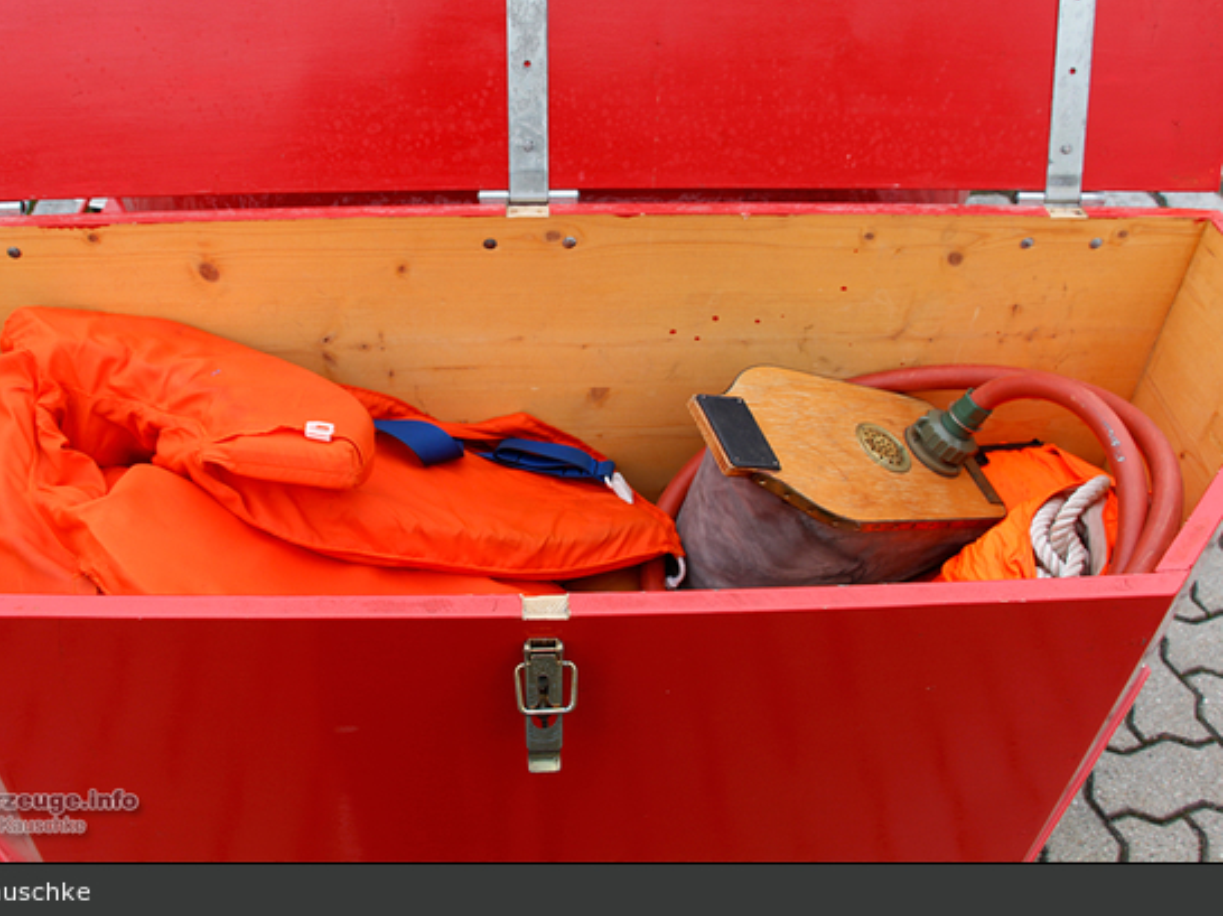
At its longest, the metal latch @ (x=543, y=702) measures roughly 3.7 inches.
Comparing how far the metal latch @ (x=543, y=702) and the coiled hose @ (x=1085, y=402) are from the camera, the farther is the coiled hose.
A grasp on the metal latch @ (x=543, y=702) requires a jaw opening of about 1.5 inches.
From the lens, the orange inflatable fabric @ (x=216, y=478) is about 43.6 inches away.
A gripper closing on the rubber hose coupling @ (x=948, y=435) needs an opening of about 2.4 inches.
